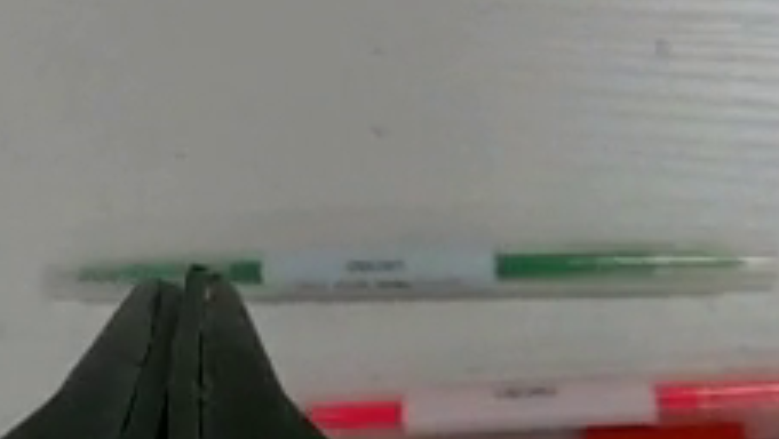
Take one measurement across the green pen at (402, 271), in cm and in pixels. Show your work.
True size ≈ 15.2 cm
Edge pixels: (53, 278), (773, 264)
Size in the image = sqrt((773 - 53)^2 + (278 - 264)^2) = 720 px
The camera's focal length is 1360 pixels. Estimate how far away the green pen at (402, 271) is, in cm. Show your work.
Distance = focal length * true size / size in the image = 1360 * 15.2 / 720 = 28.7 cm
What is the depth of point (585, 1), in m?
0.28
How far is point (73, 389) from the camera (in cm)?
10.8
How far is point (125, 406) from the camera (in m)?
0.10
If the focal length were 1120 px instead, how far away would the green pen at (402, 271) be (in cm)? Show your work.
Distance = focal length * true size / size in the image = 1120 * 15.2 / 720 = 23.6 cm
